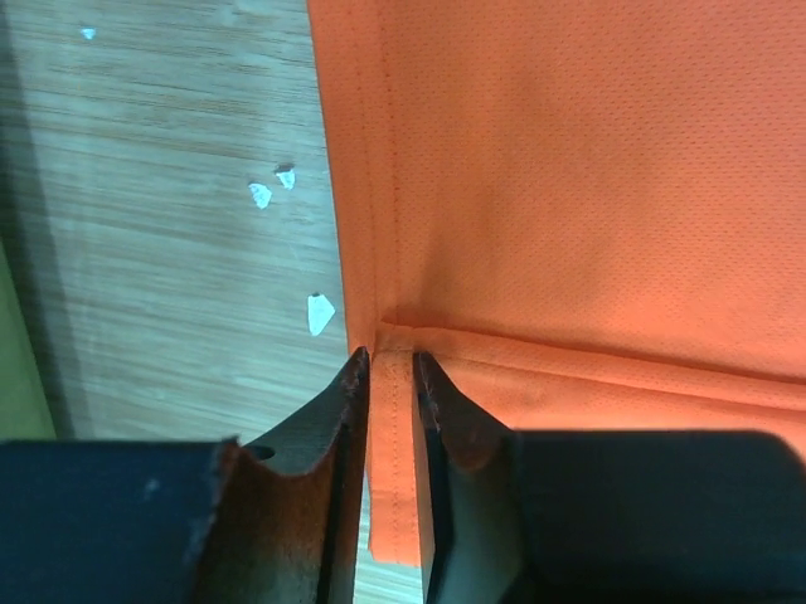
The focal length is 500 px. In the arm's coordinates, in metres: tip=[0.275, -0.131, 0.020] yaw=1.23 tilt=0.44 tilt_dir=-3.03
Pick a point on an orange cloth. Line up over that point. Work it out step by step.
Orange cloth: pixel (569, 185)
Going straight down, the gripper lands at: (394, 361)
Gap right in the picture ~ 0.044 m
Gap up in the picture ~ 0.055 m
Picture right, in the arm's axes = (cos(yaw), sin(yaw)) = (cos(1.23), sin(1.23)) = (0.334, 0.942)
Picture up, in the arm's axes = (-sin(yaw), cos(yaw)) = (-0.942, 0.334)
Move = gap right * picture right + gap up * picture up = 0.044 * (0.334, 0.942) + 0.055 * (-0.942, 0.334) = (-0.037, 0.060) m
Goal = tip + move = (0.275, -0.131) + (-0.037, 0.060) = (0.238, -0.071) m
Length of the move = sqrt((-0.037)**2 + 0.060**2) = 0.070 m
Lined up to begin with (within 0.02 m)? 0.070 >= 0.02, so no
